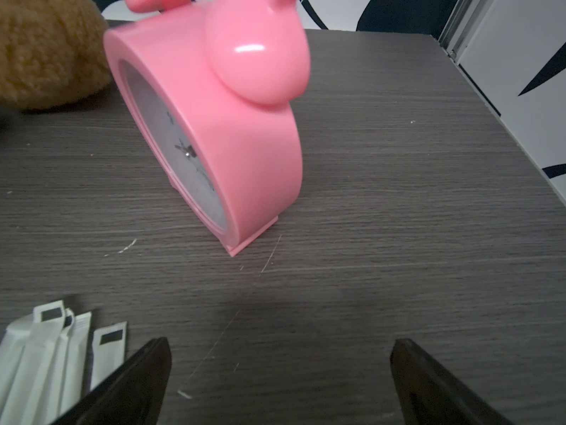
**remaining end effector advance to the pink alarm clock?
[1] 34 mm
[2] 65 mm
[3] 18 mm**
1

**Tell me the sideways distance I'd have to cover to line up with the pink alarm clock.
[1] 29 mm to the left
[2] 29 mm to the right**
1

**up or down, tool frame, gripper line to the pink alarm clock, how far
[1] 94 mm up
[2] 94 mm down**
1

